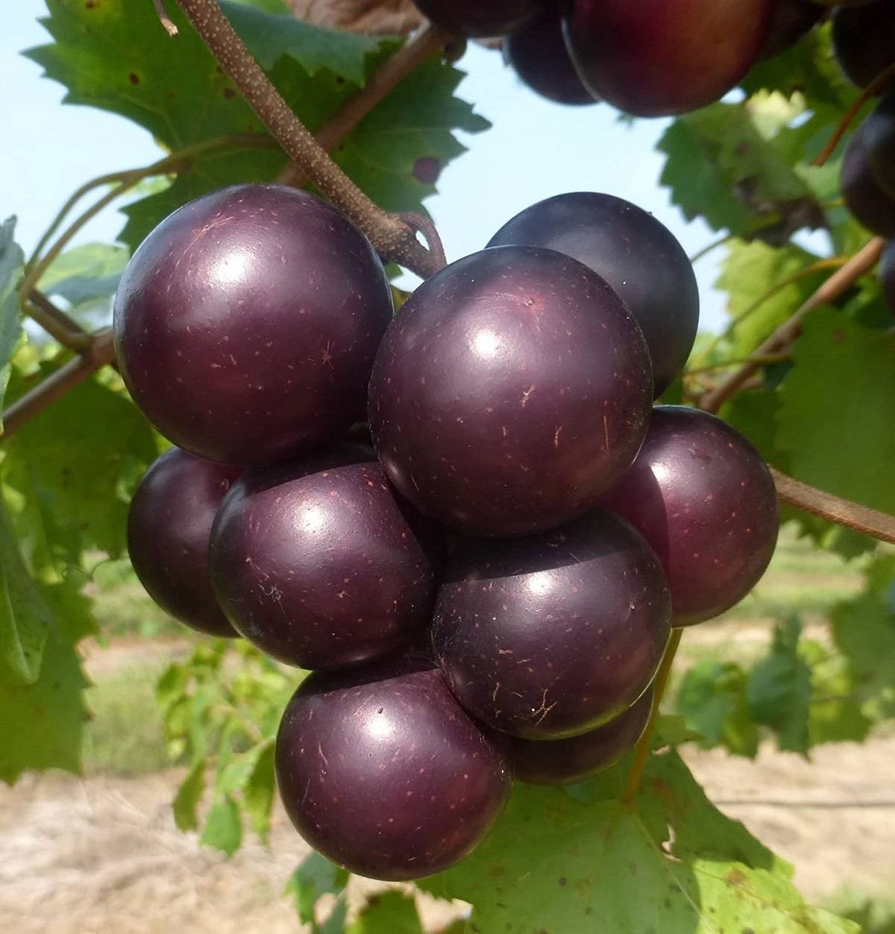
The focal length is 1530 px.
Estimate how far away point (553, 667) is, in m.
0.15
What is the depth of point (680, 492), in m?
0.16
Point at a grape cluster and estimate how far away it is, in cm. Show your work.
Position in the image: (441, 497)
Edge pixels: (250, 185), (591, 773)
Span in the image = √((591 - 250)² + (773 - 185)²) = 680 px
True span ≈ 6.7 cm
Distance from the camera = focal length × true span / span in the image = 1530 × 6.7 / 680 = 15.1 cm
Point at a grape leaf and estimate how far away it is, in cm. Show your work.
Position in the image: (735, 176)
Edge pixels: (669, 127), (818, 226)
Span in the image = √((818 - 669)² + (226 - 127)²) = 179 px
True span ≈ 3.1 cm
Distance from the camera = focal length × true span / span in the image = 1530 × 3.1 / 179 = 26.5 cm
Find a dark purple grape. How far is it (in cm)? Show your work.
Position in the image: (509, 392)
Edge pixels: (428, 512), (594, 271)
Span in the image = √((594 - 428)² + (512 - 271)²) = 293 px
True span ≈ 2.7 cm
Distance from the camera = focal length × true span / span in the image = 1530 × 2.7 / 293 = 14.1 cm
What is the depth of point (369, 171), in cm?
22.5
